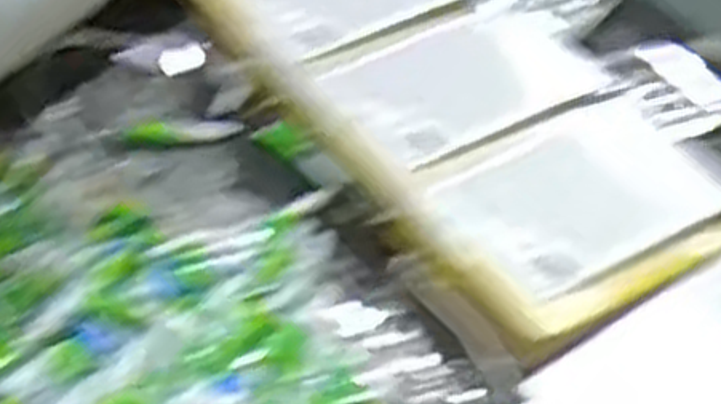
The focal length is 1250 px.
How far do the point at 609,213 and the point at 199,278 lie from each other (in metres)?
0.26

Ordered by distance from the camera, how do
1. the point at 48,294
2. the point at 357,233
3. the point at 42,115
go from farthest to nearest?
the point at 42,115 → the point at 357,233 → the point at 48,294

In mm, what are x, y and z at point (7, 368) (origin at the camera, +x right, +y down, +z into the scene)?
(-195, 92, 683)

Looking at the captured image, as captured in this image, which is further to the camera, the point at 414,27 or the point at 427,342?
the point at 414,27

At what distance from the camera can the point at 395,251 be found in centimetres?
78.5

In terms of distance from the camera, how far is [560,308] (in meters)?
0.74

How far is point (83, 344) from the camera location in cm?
69.8

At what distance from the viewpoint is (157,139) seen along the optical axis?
2.867 ft

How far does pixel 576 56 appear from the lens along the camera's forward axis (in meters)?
0.90

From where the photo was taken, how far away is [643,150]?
0.86 metres

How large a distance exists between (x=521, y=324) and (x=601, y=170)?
0.15 meters

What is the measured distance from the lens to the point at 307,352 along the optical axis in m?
0.72

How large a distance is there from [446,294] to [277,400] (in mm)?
128

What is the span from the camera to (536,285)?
743 mm

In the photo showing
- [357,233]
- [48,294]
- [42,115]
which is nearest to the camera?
[48,294]

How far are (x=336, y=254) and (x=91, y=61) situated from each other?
290 millimetres

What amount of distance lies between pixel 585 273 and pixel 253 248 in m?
0.21

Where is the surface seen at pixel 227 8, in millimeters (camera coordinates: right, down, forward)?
(-100, -145, 935)

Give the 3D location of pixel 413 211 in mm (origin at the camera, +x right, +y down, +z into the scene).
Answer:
(33, 6, 786)

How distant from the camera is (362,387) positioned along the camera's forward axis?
71.0 centimetres

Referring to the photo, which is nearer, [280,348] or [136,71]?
[280,348]

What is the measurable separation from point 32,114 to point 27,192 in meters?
0.12

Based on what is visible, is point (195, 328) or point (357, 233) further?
point (357, 233)
